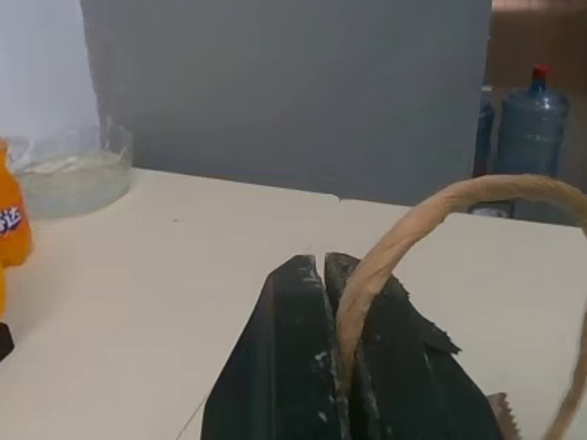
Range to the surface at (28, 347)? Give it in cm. 43.7 cm.
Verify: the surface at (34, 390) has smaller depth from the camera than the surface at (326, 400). No.
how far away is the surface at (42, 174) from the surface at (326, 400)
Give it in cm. 61.0 cm.
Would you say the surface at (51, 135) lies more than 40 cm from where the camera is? Yes.
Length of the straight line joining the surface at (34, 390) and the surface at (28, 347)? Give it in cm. 5.0 cm.
